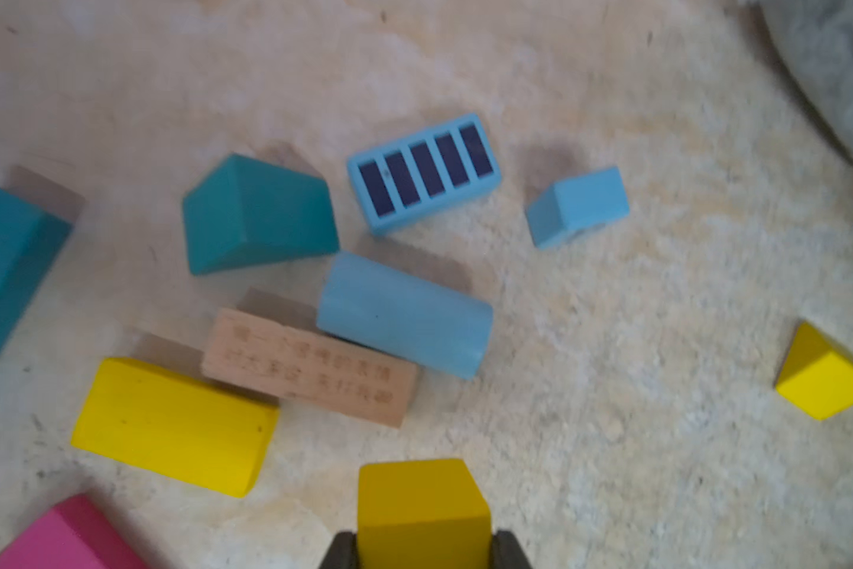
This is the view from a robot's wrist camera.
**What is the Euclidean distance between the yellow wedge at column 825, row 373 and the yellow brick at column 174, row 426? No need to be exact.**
268 mm

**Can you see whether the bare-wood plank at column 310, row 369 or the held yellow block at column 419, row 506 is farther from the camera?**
The bare-wood plank

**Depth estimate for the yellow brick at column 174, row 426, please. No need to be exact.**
137 mm

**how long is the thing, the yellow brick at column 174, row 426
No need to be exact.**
62 mm

